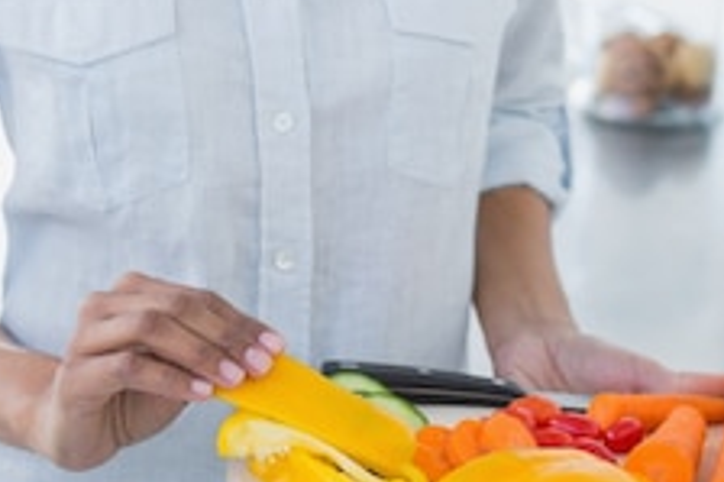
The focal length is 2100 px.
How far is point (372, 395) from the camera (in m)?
1.04
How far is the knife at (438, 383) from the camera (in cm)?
106.5
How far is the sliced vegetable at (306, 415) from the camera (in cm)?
96.8
